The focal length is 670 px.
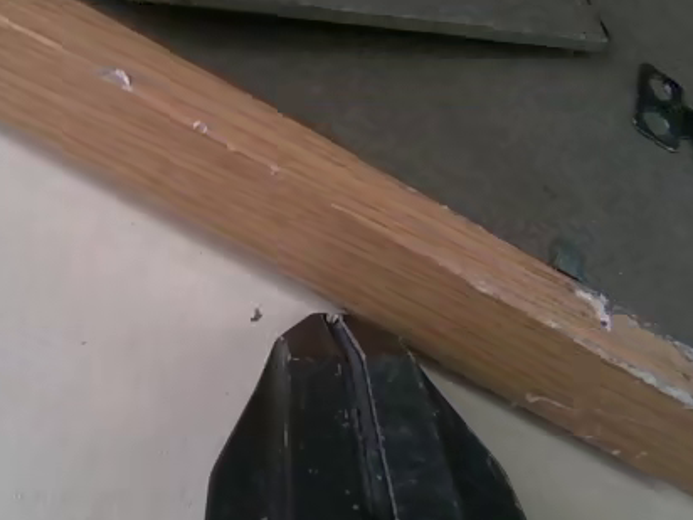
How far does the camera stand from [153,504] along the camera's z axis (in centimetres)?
8.5

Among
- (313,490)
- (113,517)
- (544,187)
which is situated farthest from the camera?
(544,187)

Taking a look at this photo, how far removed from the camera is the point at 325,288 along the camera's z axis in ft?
0.328

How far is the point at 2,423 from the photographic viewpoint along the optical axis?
8.3 cm

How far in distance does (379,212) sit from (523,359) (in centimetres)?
3.0

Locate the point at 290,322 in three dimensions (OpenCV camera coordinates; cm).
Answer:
(-0.9, 1.0, 10.1)

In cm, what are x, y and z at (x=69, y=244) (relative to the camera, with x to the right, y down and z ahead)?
(-4.1, -0.2, 9.4)

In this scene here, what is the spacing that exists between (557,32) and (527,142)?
3.0 cm

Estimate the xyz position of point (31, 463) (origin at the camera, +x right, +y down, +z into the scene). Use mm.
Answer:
(-41, 27, 81)

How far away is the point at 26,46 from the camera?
0.270ft

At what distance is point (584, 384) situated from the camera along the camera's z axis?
0.097 m

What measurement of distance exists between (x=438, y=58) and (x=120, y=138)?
57mm

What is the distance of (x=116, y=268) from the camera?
3.75 inches

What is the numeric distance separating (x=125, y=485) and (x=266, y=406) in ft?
0.094

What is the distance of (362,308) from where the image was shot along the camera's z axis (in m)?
0.100

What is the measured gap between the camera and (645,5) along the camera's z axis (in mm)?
169

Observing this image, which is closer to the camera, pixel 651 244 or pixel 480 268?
pixel 480 268

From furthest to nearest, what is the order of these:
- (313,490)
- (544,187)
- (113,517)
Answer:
1. (544,187)
2. (113,517)
3. (313,490)

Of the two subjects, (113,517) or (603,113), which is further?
(603,113)

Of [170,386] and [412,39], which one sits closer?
[170,386]

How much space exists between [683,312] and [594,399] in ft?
0.076

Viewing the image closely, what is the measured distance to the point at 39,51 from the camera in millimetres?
82

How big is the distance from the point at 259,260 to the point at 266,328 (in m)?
0.011
